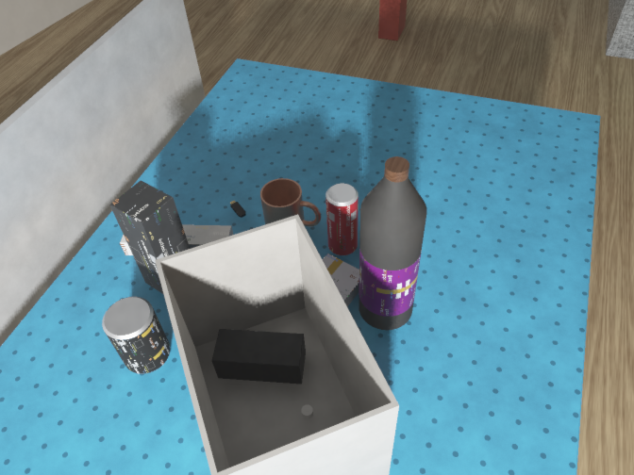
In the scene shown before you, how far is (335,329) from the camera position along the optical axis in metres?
0.742

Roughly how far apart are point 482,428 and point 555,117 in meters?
0.751

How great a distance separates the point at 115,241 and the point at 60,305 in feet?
0.513

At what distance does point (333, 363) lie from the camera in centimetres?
83.7

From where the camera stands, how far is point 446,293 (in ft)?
3.074

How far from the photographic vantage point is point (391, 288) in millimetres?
811

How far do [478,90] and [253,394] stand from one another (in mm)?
1913

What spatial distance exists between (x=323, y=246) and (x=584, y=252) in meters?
0.456

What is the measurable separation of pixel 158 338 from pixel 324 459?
341 mm

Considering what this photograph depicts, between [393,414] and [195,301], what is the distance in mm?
347

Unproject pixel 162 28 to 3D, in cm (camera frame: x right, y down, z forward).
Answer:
(-37.2, -50.4, 134.3)

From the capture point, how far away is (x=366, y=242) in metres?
0.765

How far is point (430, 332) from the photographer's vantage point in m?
0.889

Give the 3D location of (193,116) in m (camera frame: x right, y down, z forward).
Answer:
(-0.287, -0.282, 1.298)

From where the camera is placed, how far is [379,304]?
2.777 feet

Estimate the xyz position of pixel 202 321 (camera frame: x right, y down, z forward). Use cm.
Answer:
(-17.4, 12.9, 84.7)

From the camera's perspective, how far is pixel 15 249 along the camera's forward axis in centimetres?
106.3

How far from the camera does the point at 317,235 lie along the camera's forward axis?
1.036 metres
